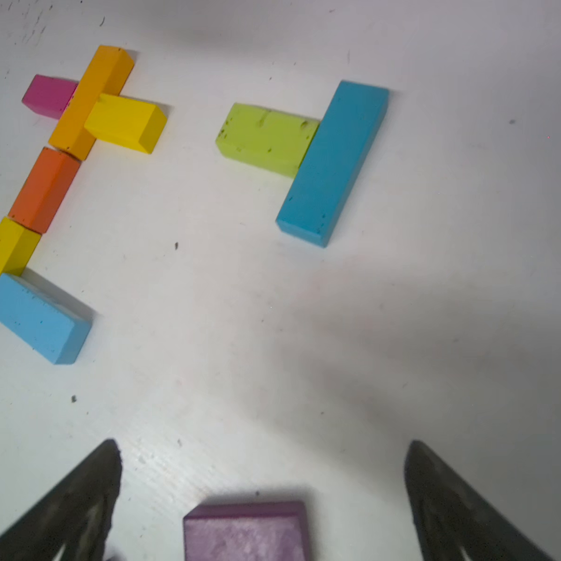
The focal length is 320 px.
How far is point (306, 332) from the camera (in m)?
0.171
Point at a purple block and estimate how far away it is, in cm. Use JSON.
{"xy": [244, 532], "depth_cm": 14.4}
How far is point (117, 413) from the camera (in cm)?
19.3
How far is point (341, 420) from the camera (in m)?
0.156
